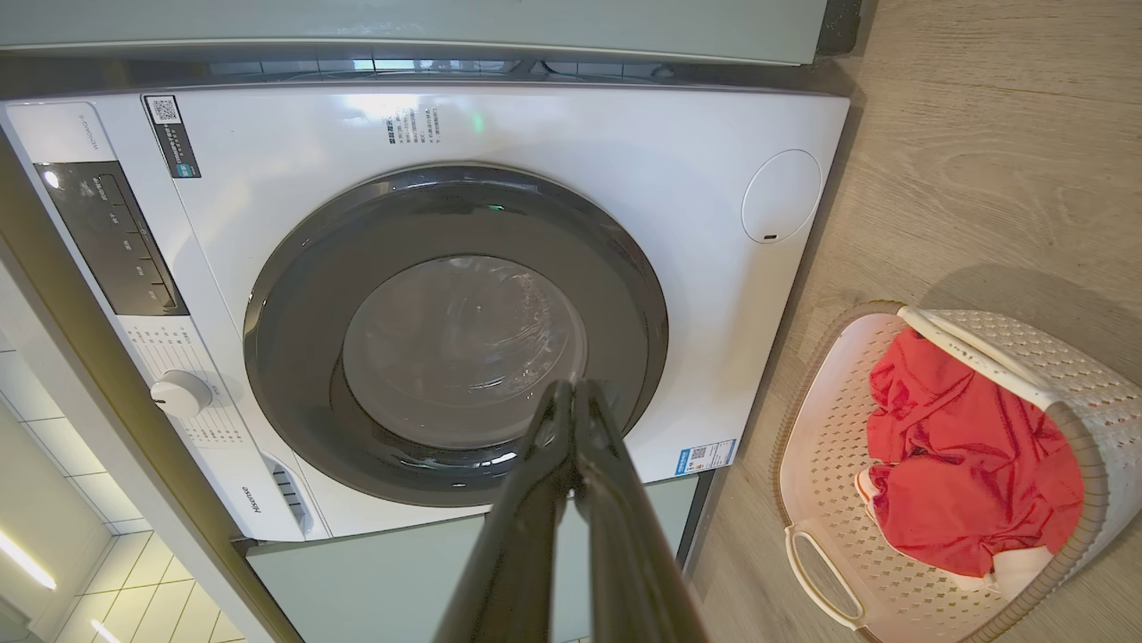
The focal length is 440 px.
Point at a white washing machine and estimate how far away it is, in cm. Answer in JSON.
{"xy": [375, 253], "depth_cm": 44.3}
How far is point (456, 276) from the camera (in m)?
0.52
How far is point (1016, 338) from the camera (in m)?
0.32
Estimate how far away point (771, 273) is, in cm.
59.7
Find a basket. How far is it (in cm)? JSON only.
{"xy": [914, 608], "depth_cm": 39.7}
